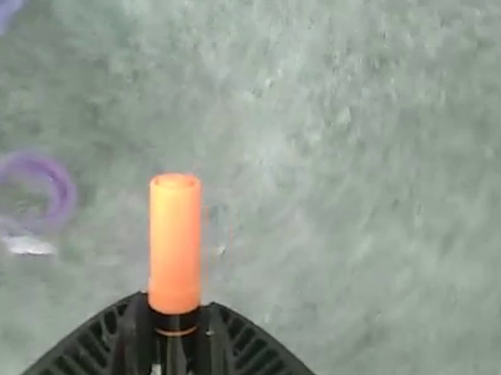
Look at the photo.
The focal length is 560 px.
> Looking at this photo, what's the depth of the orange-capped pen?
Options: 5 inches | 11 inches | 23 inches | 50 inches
5 inches
